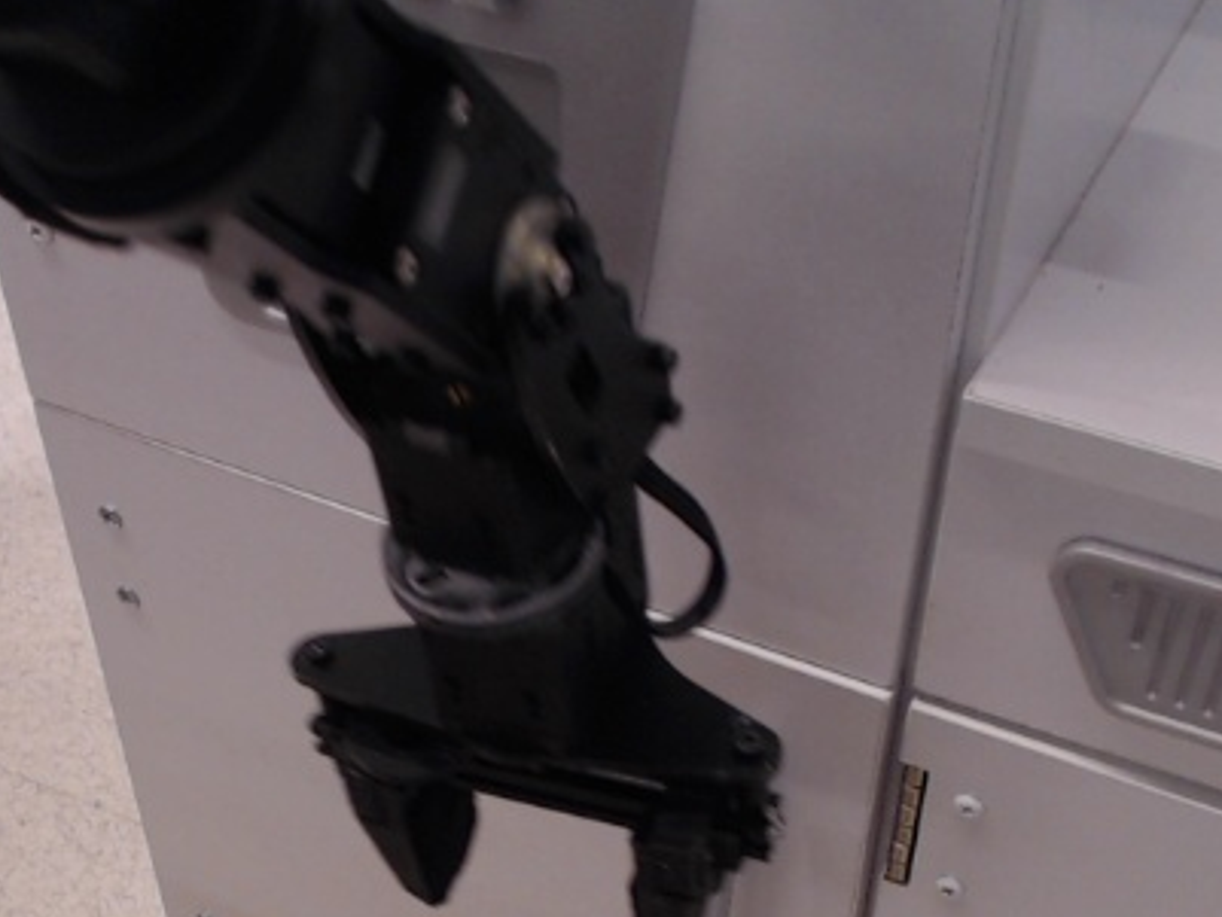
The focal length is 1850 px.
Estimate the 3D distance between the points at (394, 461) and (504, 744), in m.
0.071
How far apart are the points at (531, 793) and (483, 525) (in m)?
0.084
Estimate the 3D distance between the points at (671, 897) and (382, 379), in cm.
12.0
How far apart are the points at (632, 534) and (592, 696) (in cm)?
3.2
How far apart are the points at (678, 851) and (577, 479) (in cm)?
8.7
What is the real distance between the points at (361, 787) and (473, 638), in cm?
7.3
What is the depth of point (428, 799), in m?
0.402
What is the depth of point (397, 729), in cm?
38.7
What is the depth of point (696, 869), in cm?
36.0
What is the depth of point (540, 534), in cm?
31.5
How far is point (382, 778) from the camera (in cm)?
38.0
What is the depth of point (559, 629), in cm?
33.2
